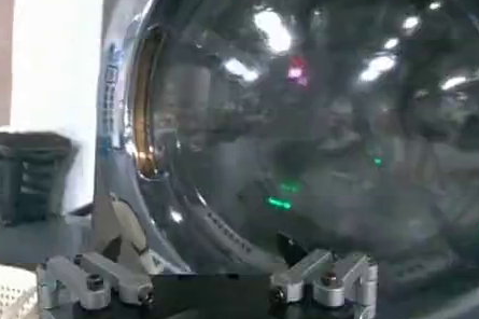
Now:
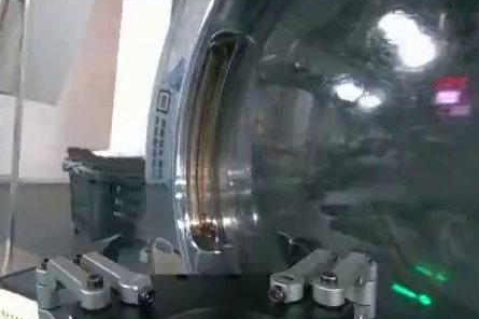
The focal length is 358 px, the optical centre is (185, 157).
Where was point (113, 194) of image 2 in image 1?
[21, 170]
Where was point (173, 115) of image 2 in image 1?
[121, 85]
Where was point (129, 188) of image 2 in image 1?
[38, 162]
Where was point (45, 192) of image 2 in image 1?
out of view
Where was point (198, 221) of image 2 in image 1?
[140, 162]
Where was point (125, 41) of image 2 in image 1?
[21, 13]
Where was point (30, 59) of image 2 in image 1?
out of view
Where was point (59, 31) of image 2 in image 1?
out of view
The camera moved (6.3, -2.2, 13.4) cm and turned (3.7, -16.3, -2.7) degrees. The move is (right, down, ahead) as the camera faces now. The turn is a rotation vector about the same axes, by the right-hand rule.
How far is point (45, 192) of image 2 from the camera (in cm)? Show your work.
In image 1: out of view, so can't triangulate
Depth by eye ≈ 275.2 cm
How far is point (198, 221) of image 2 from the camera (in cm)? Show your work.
In image 1: (140, 162)
Lens distortion: small
With the camera's turn undone = (140, 162) rotated by (-3.7, 16.3, 2.7) degrees = (242, 186)
Parallax in x = 242 - 198 = 44 px
Pixels from centre = 242 - 185 = 57 px
Depth = (focal length * move right - pixels from centre * move ahead) / parallax = (358 * 6.3 - 57 * 13.4) / 44 = (2255.4 - 763.8) / 44 = 1491.6 / 44 = 33.9 cm
